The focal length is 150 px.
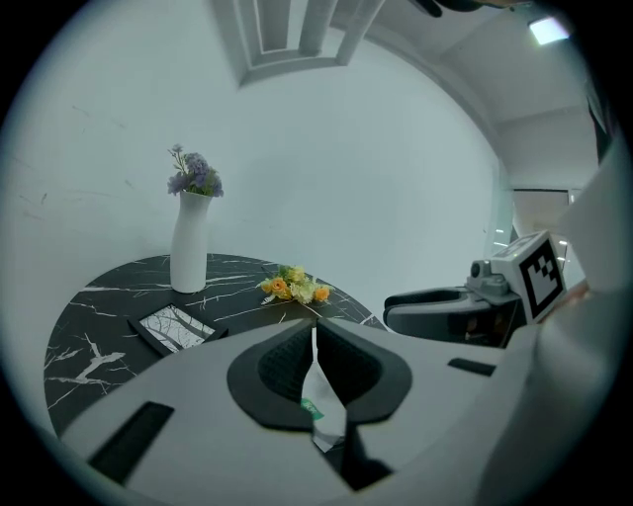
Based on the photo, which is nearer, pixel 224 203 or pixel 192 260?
pixel 192 260

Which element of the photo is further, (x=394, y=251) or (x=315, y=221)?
(x=394, y=251)

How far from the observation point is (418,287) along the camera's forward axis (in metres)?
0.93

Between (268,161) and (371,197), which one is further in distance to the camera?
(371,197)

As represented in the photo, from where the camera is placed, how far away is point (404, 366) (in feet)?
0.15

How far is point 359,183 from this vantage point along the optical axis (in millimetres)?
721

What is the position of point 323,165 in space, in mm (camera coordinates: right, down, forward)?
(45, -416, 678)

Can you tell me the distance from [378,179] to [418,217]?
37.2 centimetres

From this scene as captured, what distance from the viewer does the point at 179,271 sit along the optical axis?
0.28 m

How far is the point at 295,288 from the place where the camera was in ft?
1.35

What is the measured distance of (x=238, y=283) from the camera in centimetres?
43.3

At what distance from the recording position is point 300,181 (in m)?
0.68

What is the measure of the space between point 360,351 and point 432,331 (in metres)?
0.10

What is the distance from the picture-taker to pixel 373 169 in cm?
71.9

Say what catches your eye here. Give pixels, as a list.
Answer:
- pack (321, 414)

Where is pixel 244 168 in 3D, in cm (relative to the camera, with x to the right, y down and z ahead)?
(-33.4, -38.7, 62.2)

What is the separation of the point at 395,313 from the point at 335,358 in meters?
0.08

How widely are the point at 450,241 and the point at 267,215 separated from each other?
1.31 metres
